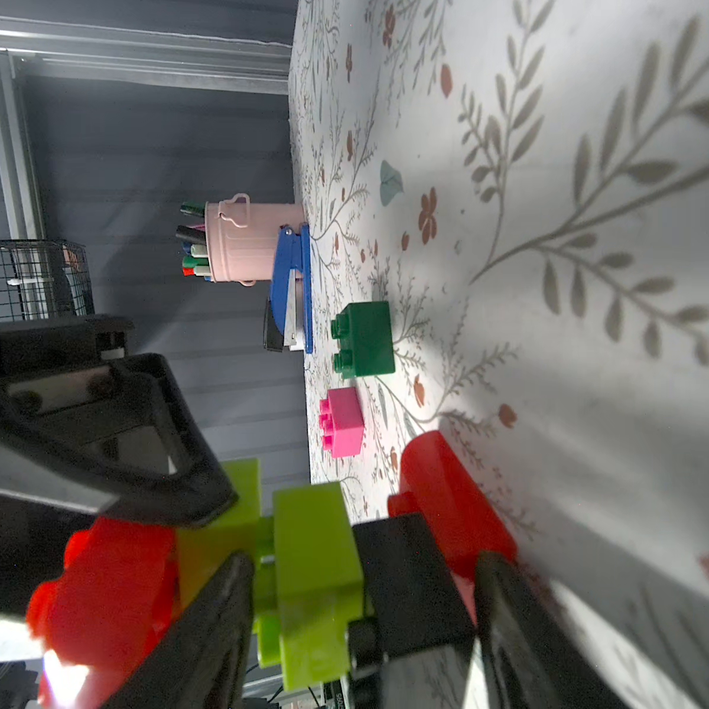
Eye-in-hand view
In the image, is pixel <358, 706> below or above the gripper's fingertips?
below
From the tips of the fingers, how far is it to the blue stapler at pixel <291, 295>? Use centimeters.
39.2
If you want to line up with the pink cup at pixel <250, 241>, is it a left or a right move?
left
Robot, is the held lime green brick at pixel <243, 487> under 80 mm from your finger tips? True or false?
true
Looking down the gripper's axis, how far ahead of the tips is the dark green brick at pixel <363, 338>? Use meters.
0.100
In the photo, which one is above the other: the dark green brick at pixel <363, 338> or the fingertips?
the dark green brick at pixel <363, 338>
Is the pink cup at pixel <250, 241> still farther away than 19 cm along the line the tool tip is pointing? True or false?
true
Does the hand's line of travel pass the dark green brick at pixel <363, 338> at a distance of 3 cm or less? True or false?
true
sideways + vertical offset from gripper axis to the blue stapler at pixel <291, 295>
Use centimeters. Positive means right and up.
-9.5, -6.7
